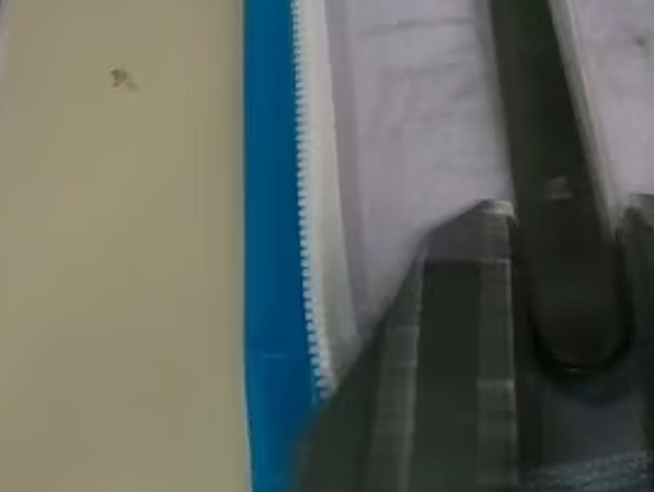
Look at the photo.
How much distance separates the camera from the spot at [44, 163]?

Looks like 0.123 meters.

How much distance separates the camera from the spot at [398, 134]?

Looks like 0.112 meters.

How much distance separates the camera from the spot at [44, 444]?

Looks like 0.108 meters.

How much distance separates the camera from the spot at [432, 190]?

Looks like 0.108 meters.

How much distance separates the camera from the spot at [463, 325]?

Looks like 0.076 meters.

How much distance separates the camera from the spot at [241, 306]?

Looks like 0.111 meters.

